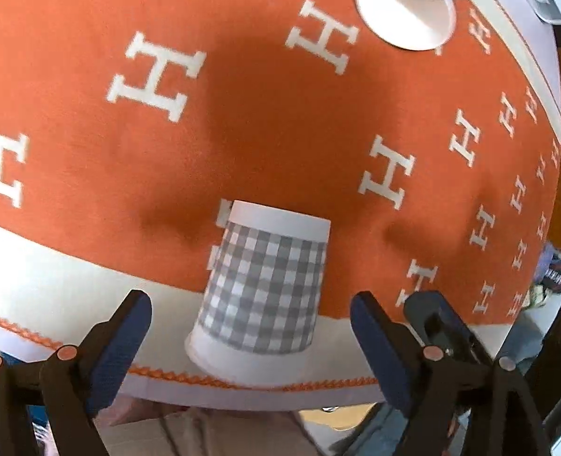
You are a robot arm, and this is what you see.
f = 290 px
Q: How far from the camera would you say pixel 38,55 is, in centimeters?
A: 10.5 centimeters
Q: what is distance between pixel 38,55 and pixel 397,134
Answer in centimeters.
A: 26.0 centimeters
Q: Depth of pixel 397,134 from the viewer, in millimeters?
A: 205 millimeters
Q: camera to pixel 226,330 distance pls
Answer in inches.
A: 5.2 inches
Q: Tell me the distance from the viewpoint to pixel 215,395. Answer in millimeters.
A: 208 millimeters
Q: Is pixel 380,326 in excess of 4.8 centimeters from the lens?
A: yes
